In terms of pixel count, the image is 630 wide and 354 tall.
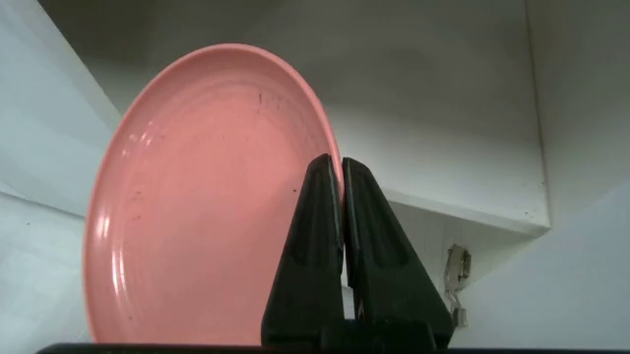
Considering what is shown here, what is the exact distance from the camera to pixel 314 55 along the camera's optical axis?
41.9 cm

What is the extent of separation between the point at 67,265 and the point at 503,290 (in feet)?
2.585

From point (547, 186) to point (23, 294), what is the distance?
2.910 feet

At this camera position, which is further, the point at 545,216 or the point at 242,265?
the point at 545,216

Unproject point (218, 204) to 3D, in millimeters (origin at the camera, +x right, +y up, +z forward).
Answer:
(-49, -15, 167)

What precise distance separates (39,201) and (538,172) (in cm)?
65.3

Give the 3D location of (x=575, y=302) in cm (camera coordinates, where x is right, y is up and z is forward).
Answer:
(16.4, -8.0, 19.8)

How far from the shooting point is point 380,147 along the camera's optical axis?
1.091ft

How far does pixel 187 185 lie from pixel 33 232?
78.1 centimetres

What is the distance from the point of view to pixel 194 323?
16.0cm

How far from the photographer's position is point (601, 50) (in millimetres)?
233

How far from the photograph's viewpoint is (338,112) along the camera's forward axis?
36.3cm

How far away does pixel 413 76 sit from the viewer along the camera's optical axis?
39.4 centimetres

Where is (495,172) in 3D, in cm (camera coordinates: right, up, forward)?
(17.7, 0.2, 31.0)

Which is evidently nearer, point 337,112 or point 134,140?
point 134,140

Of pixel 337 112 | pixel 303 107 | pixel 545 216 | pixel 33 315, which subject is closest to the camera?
pixel 303 107

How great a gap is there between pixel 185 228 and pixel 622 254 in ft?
0.769

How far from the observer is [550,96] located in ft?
0.967

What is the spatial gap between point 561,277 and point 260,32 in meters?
0.422

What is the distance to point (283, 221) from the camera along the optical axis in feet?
0.475

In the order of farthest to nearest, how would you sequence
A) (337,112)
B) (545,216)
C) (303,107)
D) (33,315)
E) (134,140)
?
(33,315) → (337,112) → (545,216) → (134,140) → (303,107)

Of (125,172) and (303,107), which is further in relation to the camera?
(125,172)

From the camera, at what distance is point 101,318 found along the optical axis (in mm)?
175
